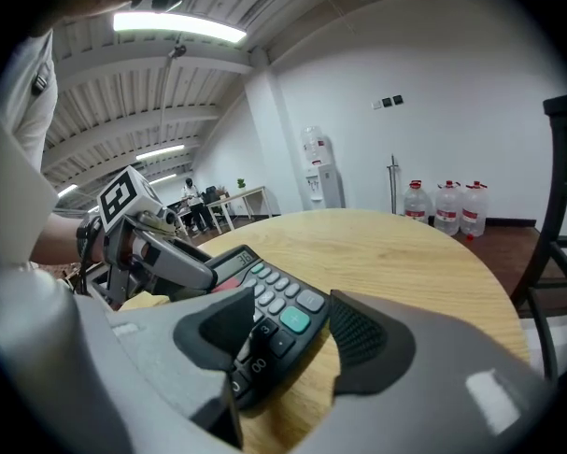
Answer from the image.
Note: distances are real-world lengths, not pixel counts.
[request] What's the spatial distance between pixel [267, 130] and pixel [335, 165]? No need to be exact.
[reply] 4 ft
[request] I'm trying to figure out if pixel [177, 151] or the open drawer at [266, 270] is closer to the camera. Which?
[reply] Open drawer not found
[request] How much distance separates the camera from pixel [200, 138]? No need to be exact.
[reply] 11 ft
